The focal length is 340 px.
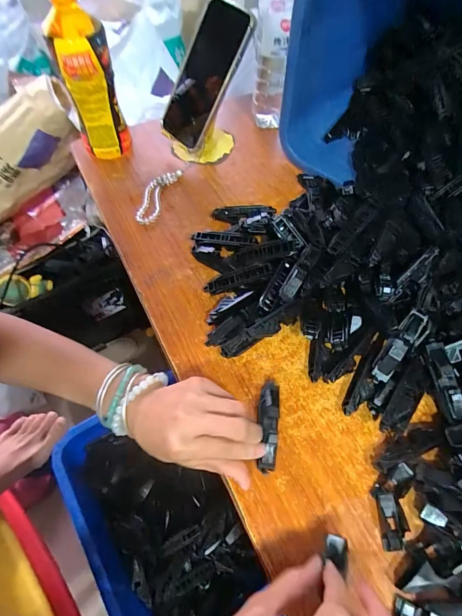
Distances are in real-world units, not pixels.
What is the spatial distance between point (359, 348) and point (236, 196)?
0.899ft

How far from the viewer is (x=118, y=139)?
49.3 centimetres

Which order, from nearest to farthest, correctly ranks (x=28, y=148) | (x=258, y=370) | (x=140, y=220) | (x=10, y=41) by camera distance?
(x=258, y=370) < (x=140, y=220) < (x=28, y=148) < (x=10, y=41)

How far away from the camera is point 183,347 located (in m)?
0.356

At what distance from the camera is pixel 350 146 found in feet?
1.664

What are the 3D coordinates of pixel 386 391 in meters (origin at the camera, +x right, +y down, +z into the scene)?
(0.147, 0.078, 0.314)

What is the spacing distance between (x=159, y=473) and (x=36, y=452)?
0.714ft

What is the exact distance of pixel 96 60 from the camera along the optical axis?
40.6cm

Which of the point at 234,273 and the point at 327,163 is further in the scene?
the point at 327,163

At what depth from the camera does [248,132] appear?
569 millimetres

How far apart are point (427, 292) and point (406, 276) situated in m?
0.025

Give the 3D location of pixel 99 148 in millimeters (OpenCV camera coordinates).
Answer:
(-190, -229, 493)

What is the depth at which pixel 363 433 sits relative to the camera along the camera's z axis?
12.26 inches

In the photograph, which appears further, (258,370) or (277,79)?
(277,79)

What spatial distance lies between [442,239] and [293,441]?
0.251 m

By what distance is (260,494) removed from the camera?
28.3cm

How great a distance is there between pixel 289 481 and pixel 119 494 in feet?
1.382

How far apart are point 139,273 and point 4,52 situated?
3.317 ft

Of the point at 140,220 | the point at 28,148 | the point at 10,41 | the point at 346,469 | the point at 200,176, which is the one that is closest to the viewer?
the point at 346,469

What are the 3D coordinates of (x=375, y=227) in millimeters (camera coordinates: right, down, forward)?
(149, -83, 349)

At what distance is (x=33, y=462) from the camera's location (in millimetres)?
477

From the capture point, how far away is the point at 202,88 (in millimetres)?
564

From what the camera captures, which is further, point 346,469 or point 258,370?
point 258,370
